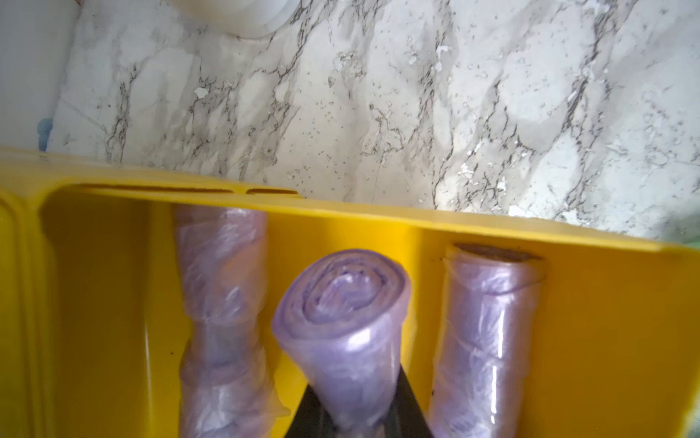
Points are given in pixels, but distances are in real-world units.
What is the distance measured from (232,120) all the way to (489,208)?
0.215m

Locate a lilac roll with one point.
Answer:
(342,303)

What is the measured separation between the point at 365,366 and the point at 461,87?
0.589 feet

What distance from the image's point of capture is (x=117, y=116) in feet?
0.762

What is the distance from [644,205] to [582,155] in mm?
48

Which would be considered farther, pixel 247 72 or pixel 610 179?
pixel 247 72

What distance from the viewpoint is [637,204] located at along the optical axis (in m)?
0.158

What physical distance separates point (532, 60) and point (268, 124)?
19.3 cm

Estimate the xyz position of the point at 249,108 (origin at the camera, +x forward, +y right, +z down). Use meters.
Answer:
(0.203, -0.086, -0.089)

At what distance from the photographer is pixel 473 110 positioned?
17.1cm

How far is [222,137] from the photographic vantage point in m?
0.212

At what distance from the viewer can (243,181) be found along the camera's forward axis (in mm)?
213

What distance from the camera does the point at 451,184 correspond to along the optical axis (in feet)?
0.588

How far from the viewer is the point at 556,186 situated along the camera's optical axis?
166 millimetres

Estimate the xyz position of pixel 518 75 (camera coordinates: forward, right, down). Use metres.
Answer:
(0.163, 0.109, -0.092)

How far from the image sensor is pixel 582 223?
0.544 ft

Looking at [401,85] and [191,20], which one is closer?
[401,85]

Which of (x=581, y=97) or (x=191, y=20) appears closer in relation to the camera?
(x=581, y=97)
